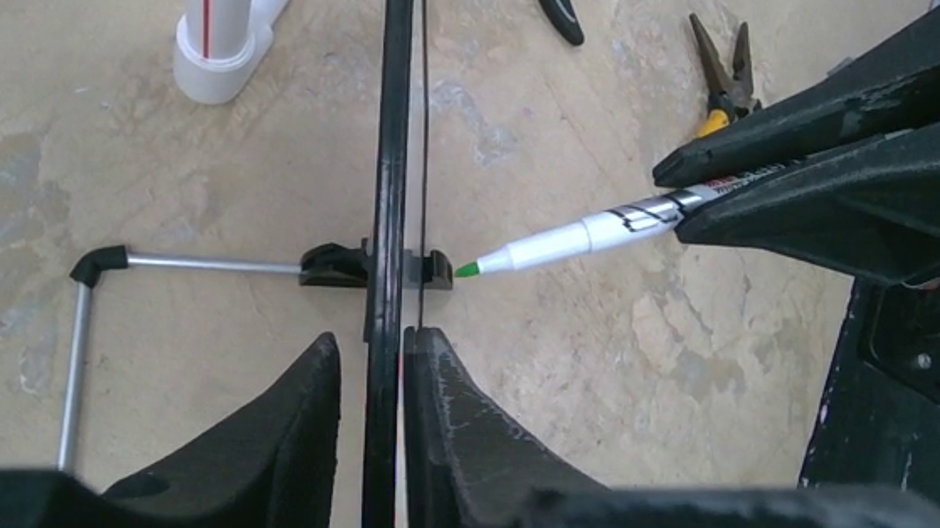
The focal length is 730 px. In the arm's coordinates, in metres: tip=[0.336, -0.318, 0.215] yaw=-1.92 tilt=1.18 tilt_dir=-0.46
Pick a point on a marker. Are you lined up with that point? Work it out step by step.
Marker: at (649, 216)
Where the gripper would land, going straight down: (382, 340)
Offset right in the image ~ 0.071 m
Offset up in the image ~ 0.036 m
Image right, in the arm's axes = (cos(yaw), sin(yaw)) = (cos(-1.92), sin(-1.92)) = (-0.342, -0.940)
Image up, in the arm's axes = (-sin(yaw), cos(yaw)) = (0.940, -0.342)
Move = offset right * image right + offset up * image up = 0.071 * (-0.342, -0.940) + 0.036 * (0.940, -0.342) = (0.010, -0.079) m
New position = tip + move = (0.336, -0.318) + (0.010, -0.079) = (0.346, -0.397) m
Length of the move = sqrt(0.010**2 + (-0.079)**2) = 0.080 m
Lined up (within 0.02 m)? 0.080 >= 0.02, so no
